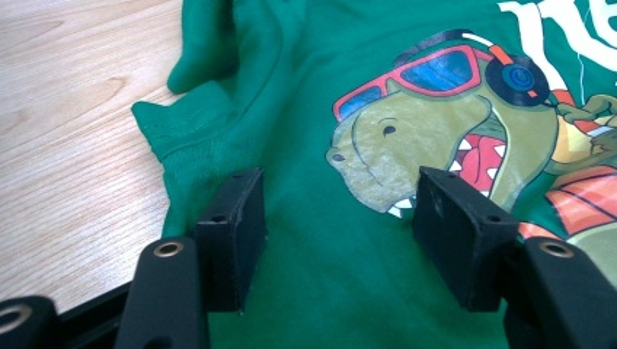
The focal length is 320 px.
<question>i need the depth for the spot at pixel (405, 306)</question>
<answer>7.9 centimeters</answer>
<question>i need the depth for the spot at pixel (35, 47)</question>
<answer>15.8 centimeters</answer>
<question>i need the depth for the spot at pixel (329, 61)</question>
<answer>13.4 centimeters</answer>
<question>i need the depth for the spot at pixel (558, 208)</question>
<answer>9.1 centimeters</answer>
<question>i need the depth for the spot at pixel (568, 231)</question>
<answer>8.8 centimeters</answer>
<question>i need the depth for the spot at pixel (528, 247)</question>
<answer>6.1 centimeters</answer>
